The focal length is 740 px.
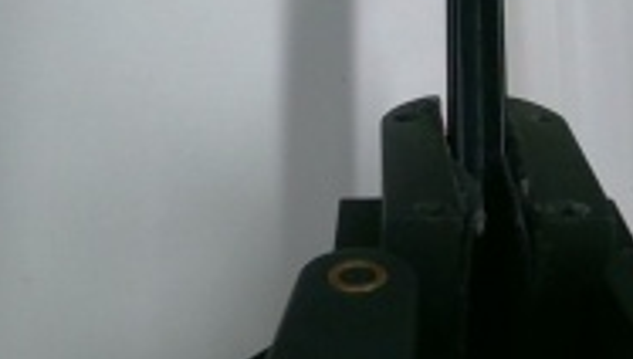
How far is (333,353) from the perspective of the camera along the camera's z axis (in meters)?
0.063

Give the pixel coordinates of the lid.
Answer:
(164, 55)

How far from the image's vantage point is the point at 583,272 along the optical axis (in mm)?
76

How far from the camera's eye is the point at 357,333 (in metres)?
0.065

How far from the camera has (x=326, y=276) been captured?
7.4cm

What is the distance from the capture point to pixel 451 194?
0.268 ft

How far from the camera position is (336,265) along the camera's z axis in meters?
0.075

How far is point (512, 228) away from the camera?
8.4cm

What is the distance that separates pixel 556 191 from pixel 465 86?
21 millimetres

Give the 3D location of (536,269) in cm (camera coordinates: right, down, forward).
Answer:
(2.3, 0.9, 7.6)

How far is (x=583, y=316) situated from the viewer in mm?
77

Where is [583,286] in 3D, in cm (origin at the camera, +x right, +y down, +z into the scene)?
(2.8, 1.1, 7.6)
